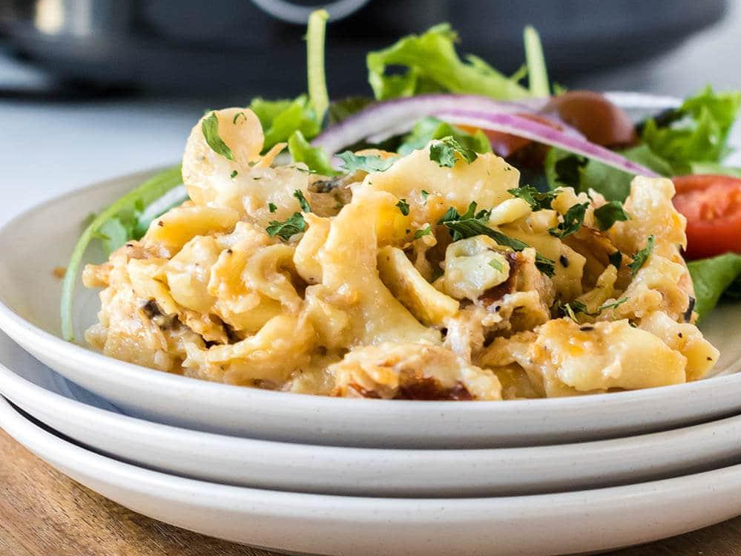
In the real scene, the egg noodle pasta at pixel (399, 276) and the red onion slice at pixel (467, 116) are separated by one hundred thirty-eight millimetres, point to point.
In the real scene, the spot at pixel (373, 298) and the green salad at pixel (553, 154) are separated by one hundred forty-eight millimetres, point to point.
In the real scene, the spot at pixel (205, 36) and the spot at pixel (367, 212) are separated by two hundred forty-one millimetres, point to point.
